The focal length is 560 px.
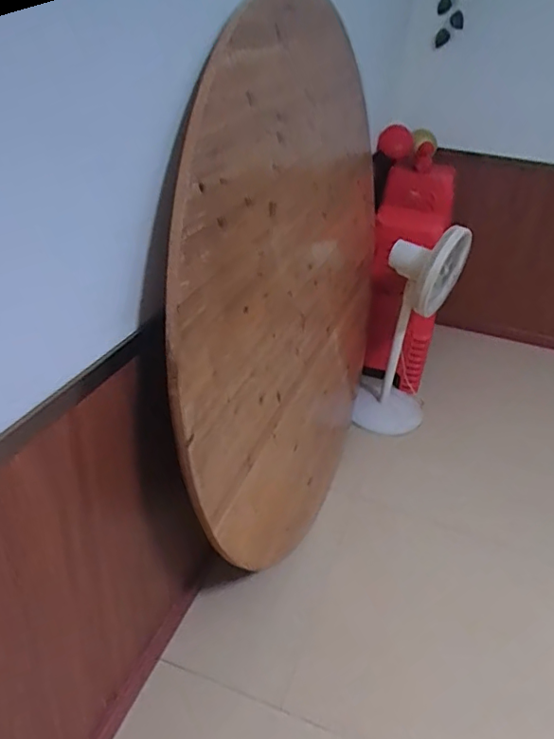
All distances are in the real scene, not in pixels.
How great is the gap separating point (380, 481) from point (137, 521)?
1063 mm

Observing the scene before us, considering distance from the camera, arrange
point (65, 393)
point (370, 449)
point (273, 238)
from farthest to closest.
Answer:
point (370, 449)
point (273, 238)
point (65, 393)

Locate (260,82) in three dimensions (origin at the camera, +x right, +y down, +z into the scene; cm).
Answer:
(-3.2, -57.9, 112.8)

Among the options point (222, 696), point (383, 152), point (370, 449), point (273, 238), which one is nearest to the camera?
point (273, 238)

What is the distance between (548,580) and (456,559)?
31.1cm

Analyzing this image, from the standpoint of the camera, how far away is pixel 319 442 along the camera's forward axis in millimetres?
1736

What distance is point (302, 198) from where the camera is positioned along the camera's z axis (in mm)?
1387

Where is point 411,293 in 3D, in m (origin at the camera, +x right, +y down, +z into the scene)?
(0.510, -0.289, 2.112)

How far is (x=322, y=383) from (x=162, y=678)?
0.89 meters

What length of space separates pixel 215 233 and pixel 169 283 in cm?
15.5

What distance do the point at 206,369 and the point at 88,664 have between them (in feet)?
2.17

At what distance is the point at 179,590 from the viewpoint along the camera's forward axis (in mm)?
1444

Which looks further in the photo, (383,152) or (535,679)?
(383,152)

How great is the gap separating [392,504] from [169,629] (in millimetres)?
913

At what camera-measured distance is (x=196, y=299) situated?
95.0cm

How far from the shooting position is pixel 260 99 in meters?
1.15

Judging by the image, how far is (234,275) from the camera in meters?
1.08

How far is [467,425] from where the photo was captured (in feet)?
7.71

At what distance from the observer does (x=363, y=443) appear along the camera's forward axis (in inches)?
83.04

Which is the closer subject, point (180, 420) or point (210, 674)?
point (180, 420)

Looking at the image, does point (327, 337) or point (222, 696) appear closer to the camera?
point (222, 696)

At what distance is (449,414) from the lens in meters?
2.39

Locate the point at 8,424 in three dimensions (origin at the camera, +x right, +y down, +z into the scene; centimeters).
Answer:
(-35.1, 7.2, 73.8)
